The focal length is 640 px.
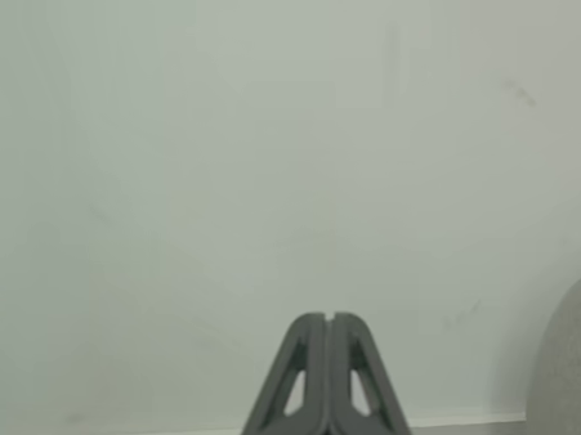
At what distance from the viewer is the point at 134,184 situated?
0.65m

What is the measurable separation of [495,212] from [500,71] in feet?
0.43

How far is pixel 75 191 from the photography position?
666 mm

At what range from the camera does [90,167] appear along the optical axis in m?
0.65

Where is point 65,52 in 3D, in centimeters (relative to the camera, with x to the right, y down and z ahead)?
(-21.1, -15.1, 61.2)

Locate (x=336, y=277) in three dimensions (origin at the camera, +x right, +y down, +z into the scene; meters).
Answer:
(0.044, 0.063, 0.657)

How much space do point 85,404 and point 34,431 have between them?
0.323 ft

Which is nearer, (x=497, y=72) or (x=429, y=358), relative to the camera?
(x=497, y=72)

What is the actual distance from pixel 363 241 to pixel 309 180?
8.3 centimetres

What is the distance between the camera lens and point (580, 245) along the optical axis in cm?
59.8

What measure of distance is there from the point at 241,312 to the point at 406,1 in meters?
0.36

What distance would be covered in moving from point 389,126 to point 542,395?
275mm

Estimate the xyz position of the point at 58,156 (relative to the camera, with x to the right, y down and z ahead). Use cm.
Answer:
(-23.5, -6.0, 65.3)

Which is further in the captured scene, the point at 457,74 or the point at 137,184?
the point at 137,184

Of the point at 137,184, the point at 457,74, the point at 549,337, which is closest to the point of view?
the point at 549,337

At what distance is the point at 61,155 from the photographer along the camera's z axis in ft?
2.14

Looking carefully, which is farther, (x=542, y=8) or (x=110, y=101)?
(x=110, y=101)

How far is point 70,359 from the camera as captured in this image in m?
0.76

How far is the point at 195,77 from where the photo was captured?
60.0 centimetres

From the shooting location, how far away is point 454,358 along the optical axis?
671 mm

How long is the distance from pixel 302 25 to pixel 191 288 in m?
0.30

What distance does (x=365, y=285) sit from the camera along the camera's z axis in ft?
2.14

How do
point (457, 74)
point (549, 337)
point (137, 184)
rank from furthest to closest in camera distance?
point (137, 184)
point (457, 74)
point (549, 337)
